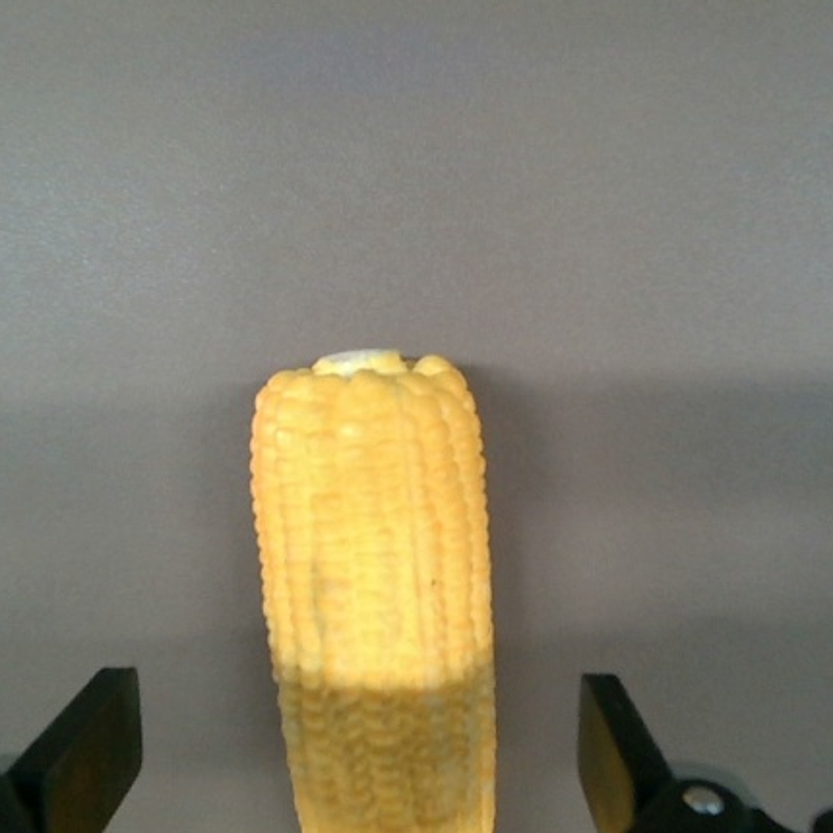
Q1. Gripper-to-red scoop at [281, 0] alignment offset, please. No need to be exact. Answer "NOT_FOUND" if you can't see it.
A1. NOT_FOUND

Q2. What is the full left/right, up/down, forward/back move of the jaws toward the corn at [374, 611]? No need to be exact. Answer "NOT_FOUND" if you can't see it.
A2. right by 0.00 m, then up by 0.02 m, then back by 0.01 m

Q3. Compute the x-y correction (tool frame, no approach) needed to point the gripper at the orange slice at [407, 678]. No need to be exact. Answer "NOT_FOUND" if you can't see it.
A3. NOT_FOUND

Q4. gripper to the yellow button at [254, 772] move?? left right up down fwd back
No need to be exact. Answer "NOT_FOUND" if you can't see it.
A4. NOT_FOUND

